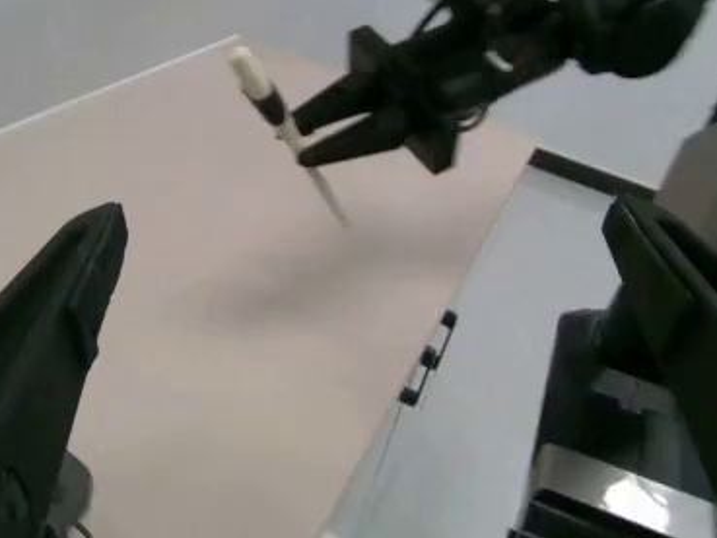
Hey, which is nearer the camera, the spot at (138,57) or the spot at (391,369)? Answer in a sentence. Out of the spot at (138,57) and the spot at (391,369), closest to the camera is the spot at (391,369).
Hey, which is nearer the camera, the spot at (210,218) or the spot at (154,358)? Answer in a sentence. Out of the spot at (210,218) and the spot at (154,358), closest to the camera is the spot at (154,358).
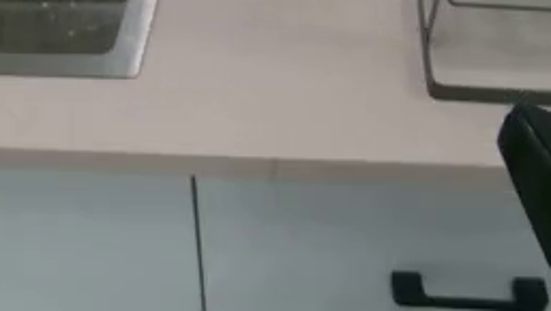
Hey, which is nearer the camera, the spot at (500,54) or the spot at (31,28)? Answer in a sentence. Out of the spot at (500,54) and the spot at (31,28), closest to the camera is the spot at (500,54).
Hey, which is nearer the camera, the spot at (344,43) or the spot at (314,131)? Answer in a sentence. Out of the spot at (344,43) and the spot at (314,131), closest to the camera is the spot at (314,131).
